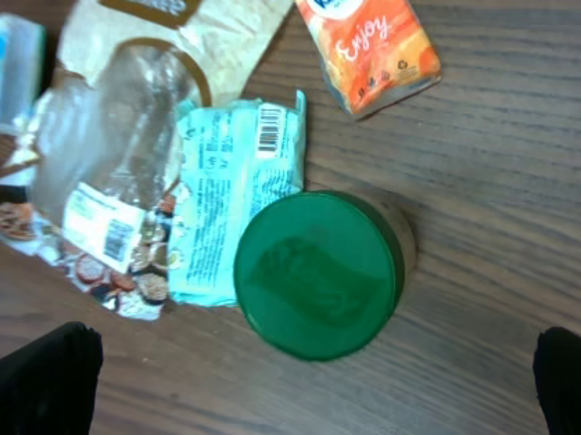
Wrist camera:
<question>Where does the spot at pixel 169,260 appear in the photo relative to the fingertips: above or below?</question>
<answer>above</answer>
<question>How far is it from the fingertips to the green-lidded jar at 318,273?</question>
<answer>8 centimetres</answer>
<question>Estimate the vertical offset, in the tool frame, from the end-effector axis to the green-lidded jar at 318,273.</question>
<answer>down: 3 centimetres</answer>
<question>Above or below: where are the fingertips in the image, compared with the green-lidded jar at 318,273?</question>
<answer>below</answer>
